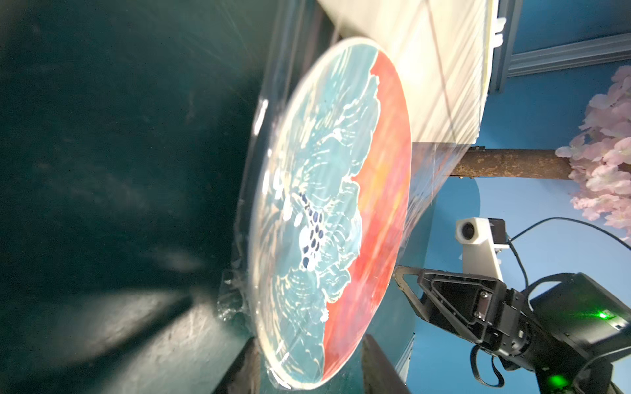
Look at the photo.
how much to move the arm left or right and up or down so it lines up with the plastic wrap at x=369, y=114
(Unit: cm) No need to be exact. Spell it out.
Right by four centimetres, then up by seven centimetres.
How far should I advance the hand so its fingertips are level with the plastic wrap in cm? No need to be exact. Spell it out.
Eleven centimetres.
